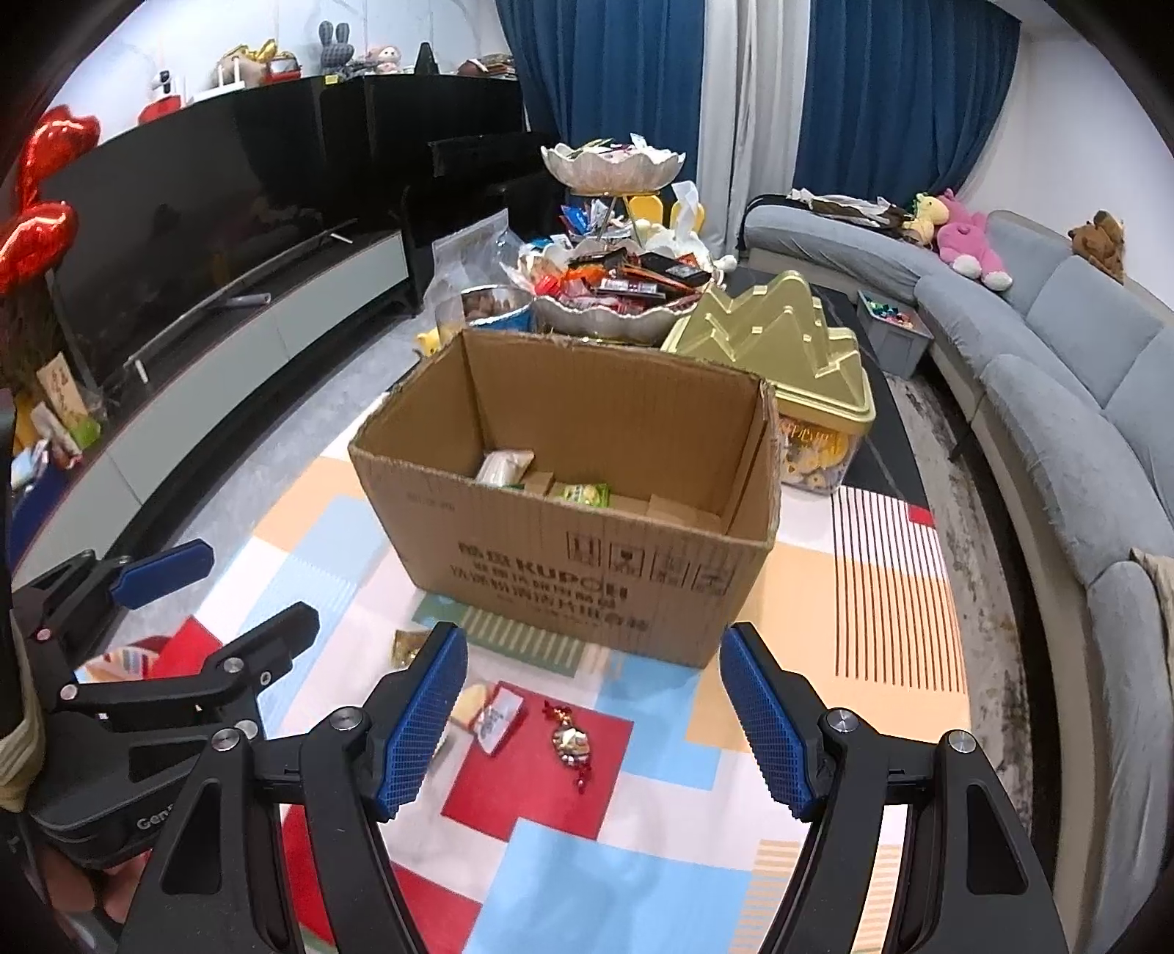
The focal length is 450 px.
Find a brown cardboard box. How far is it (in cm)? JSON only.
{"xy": [658, 425], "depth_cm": 33.5}
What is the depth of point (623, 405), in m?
0.332
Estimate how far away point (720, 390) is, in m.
0.297
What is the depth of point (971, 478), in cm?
101.4
